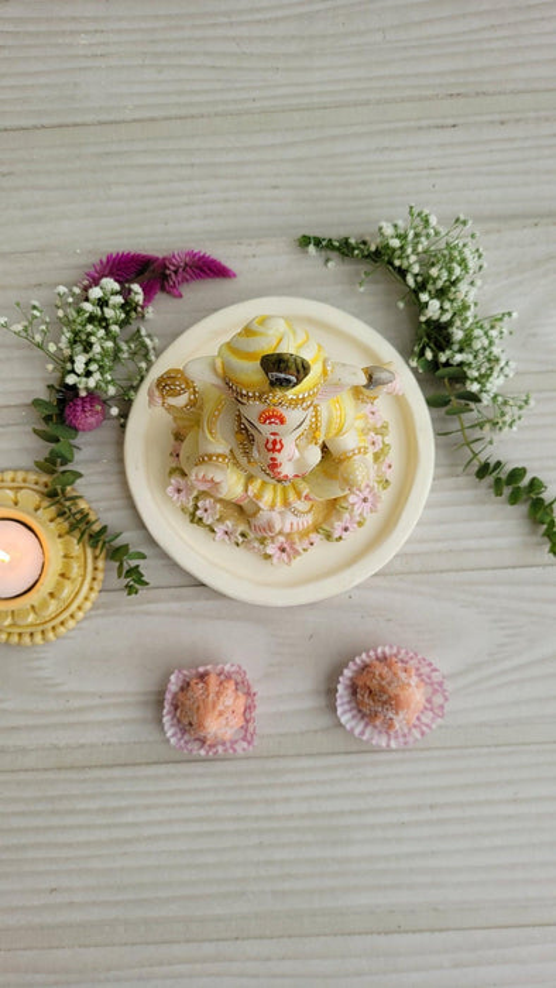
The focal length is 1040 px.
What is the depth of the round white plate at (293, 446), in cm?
51.0
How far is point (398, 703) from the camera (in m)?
0.513
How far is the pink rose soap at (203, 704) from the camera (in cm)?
50.8
